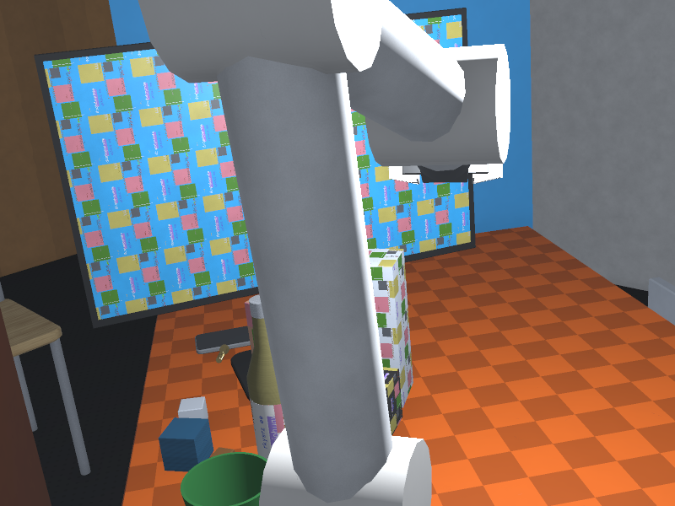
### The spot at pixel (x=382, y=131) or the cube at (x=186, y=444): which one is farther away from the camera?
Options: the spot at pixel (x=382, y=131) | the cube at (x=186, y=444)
the cube at (x=186, y=444)

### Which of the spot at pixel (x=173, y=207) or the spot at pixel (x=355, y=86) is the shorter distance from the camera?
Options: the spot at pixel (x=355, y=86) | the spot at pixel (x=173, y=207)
the spot at pixel (x=355, y=86)

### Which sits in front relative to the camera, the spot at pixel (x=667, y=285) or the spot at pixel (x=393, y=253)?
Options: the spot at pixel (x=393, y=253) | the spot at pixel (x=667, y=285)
the spot at pixel (x=393, y=253)

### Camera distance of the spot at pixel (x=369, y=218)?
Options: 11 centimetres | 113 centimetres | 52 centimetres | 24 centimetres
113 centimetres

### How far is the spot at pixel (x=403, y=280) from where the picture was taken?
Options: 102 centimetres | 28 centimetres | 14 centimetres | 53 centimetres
102 centimetres

